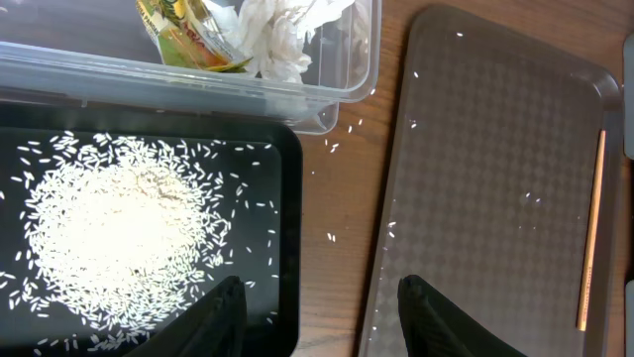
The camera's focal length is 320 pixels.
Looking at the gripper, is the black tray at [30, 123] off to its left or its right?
Left
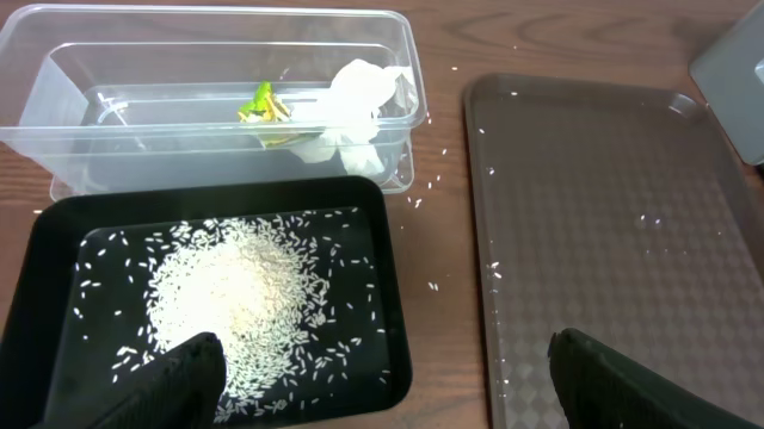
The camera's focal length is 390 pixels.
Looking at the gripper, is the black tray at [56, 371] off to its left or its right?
Left
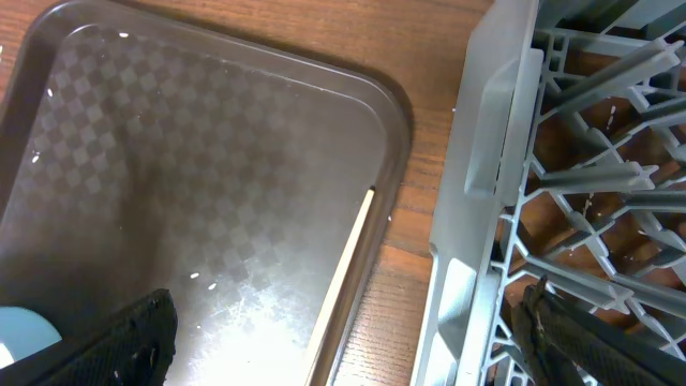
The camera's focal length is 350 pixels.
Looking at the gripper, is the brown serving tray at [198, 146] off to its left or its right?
Left
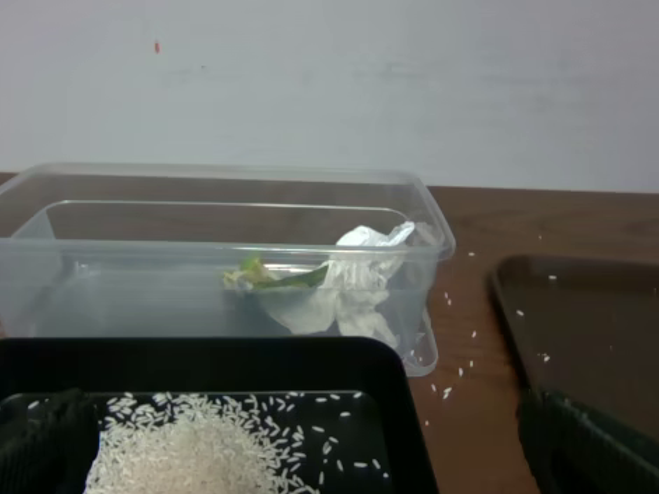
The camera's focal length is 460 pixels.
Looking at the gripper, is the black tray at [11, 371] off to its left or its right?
Left
